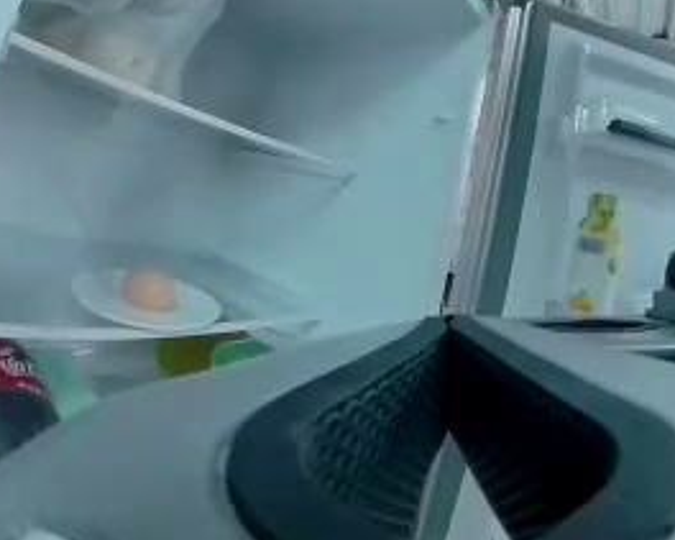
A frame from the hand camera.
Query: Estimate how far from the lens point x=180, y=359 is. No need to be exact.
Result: 604mm
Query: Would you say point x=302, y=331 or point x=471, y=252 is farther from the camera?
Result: point x=302, y=331
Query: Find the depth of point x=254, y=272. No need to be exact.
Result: 645mm
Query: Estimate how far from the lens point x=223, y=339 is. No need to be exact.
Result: 567mm
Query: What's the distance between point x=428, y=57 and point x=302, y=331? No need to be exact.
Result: 416mm
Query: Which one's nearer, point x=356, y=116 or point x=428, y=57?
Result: point x=428, y=57
